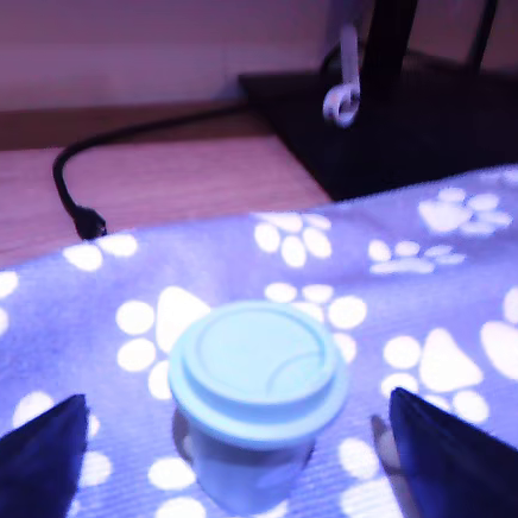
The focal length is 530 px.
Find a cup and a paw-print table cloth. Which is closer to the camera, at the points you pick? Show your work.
Cup: pixel (256, 370), depth ≈ 10.2 cm
Paw-print table cloth: pixel (449, 286), depth ≈ 16.9 cm
Comparison: 10.2 < 16.9
Answer: cup
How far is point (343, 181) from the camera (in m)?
0.25
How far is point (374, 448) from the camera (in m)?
0.14
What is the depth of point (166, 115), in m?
0.33
